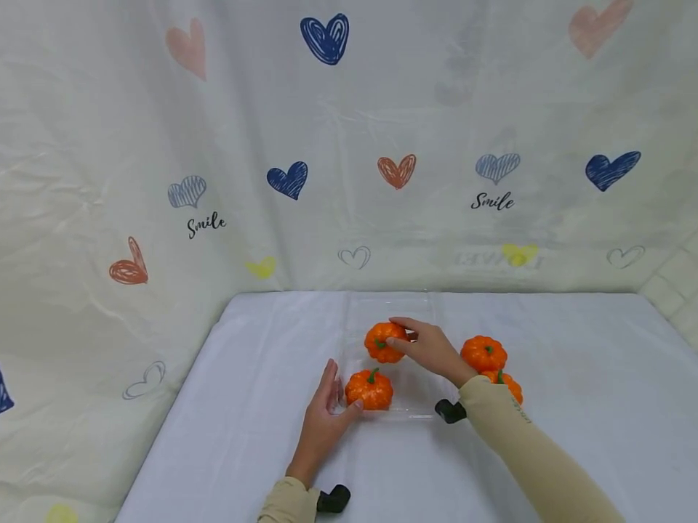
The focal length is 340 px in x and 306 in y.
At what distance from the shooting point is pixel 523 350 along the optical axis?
26.68 inches

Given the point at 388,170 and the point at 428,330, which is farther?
the point at 388,170

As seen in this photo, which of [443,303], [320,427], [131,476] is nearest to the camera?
[320,427]

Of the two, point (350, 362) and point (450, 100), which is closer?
point (450, 100)

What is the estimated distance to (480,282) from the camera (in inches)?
33.69

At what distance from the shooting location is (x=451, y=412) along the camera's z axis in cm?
48.9

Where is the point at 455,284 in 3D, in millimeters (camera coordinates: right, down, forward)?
(276, 67, 867)

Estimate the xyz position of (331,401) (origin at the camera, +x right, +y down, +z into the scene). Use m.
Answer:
(-0.030, 0.262, 0.578)

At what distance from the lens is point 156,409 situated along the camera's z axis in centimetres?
66.3

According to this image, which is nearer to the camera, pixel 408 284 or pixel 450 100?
pixel 450 100

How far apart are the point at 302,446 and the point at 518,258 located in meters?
0.630

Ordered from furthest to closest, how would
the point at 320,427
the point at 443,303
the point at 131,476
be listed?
the point at 443,303 → the point at 131,476 → the point at 320,427

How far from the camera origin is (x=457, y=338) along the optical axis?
729mm

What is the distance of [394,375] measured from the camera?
65.0cm

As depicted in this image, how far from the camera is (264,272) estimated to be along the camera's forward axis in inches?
32.81

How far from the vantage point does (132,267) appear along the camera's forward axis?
1.626 feet

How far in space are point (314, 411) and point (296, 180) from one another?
18.47 inches

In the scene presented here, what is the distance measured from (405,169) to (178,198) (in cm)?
42.3

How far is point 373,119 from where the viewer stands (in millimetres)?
610

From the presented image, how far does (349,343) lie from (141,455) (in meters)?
0.425

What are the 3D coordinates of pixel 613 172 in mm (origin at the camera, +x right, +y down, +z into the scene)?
(494, -185, 609)

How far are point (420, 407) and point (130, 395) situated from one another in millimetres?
488

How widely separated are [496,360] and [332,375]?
299 millimetres
